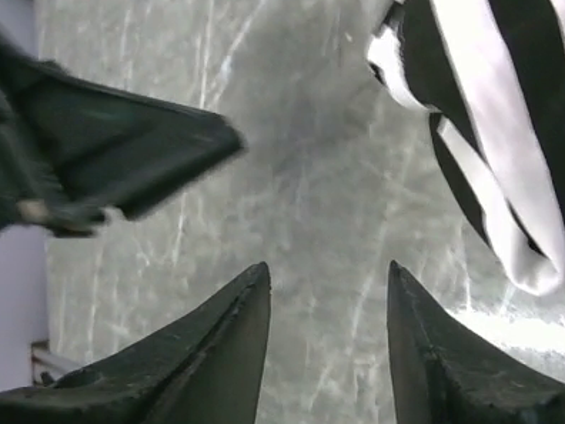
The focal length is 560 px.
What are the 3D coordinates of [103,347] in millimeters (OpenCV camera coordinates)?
(-180, 138, 591)

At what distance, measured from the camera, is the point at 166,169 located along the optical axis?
263mm

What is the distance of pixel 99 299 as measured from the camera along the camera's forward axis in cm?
59.7

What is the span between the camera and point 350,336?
12.83 inches

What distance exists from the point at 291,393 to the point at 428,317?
283mm

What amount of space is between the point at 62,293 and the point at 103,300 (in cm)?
11.2

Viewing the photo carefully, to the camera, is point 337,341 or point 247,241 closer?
point 337,341

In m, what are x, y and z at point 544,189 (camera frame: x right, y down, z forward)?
(0.089, -0.008, 0.182)

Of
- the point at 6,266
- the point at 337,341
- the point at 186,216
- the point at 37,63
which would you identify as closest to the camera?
the point at 37,63

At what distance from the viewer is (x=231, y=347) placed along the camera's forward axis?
0.345ft

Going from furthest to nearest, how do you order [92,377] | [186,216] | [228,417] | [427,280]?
[186,216]
[427,280]
[228,417]
[92,377]

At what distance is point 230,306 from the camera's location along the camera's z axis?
0.115 metres

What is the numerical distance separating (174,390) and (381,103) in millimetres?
252

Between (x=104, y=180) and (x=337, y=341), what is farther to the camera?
(x=337, y=341)

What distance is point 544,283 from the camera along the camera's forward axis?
0.205 m

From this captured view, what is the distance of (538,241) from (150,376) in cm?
15.6

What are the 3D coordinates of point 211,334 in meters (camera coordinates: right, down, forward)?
(-0.012, 0.021, 0.099)

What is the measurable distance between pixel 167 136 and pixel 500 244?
0.154m

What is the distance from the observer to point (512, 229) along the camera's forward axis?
0.661 feet

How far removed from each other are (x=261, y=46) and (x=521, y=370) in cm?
33.5

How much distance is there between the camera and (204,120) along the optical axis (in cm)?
26.5

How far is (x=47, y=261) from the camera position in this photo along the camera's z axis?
0.703 m
